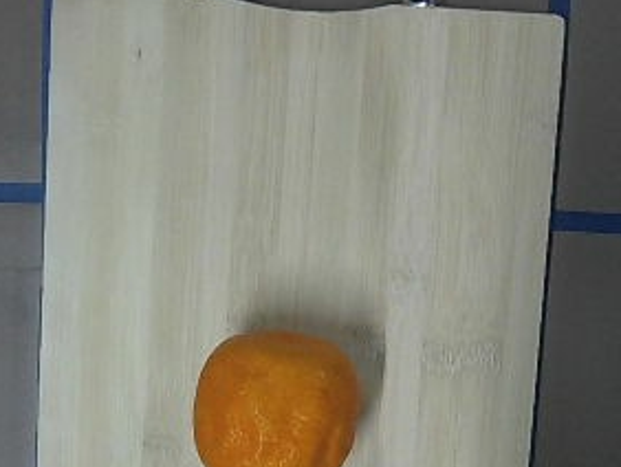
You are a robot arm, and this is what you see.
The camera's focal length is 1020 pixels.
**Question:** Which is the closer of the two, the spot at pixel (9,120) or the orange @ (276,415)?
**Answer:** the orange @ (276,415)

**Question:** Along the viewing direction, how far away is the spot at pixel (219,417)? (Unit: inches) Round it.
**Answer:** 17 inches

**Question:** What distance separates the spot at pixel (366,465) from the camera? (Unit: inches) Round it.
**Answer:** 19 inches

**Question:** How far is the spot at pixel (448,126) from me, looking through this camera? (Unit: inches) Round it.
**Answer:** 19 inches

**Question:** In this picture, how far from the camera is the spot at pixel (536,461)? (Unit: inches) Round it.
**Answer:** 19 inches

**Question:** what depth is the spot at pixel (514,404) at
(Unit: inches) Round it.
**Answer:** 19 inches

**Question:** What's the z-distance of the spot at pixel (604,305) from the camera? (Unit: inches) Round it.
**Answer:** 19 inches

